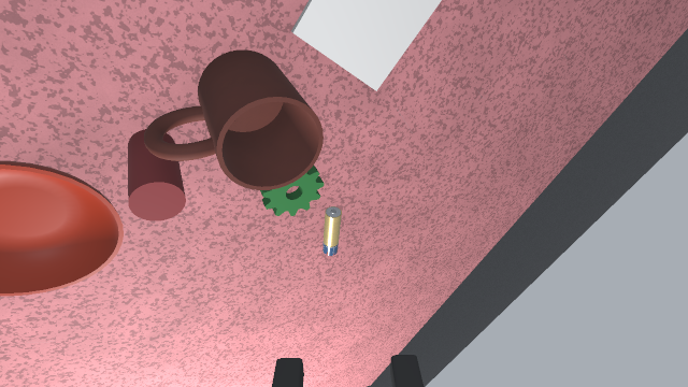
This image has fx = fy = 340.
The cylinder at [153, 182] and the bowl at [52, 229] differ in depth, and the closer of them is the cylinder.
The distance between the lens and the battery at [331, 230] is 37.7 centimeters.
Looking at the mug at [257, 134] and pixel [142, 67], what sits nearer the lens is pixel [142, 67].
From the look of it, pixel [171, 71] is 22.4 centimeters from the camera.
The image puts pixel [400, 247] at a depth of 50.3 centimeters.
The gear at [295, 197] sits 33.3 centimeters from the camera.
